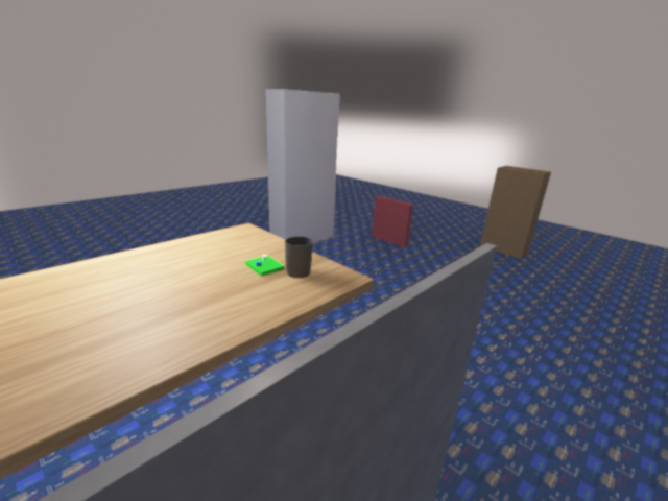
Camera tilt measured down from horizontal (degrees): 23
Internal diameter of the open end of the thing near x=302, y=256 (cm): 7.0
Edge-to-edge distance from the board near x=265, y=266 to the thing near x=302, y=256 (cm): 0.9
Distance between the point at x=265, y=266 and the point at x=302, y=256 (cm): 12.1
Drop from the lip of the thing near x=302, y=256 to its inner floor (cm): 8.9
